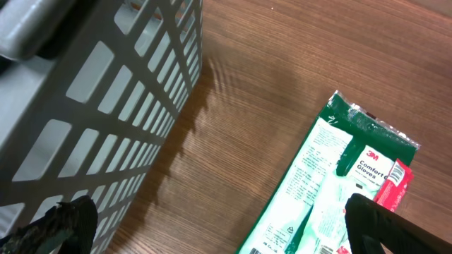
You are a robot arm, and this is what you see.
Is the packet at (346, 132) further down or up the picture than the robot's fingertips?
Up.
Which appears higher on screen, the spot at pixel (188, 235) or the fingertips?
The fingertips.
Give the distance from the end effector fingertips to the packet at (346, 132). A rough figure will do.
Approximately 11 in.
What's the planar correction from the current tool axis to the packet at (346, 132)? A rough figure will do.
7 in to the right, 3 in down.
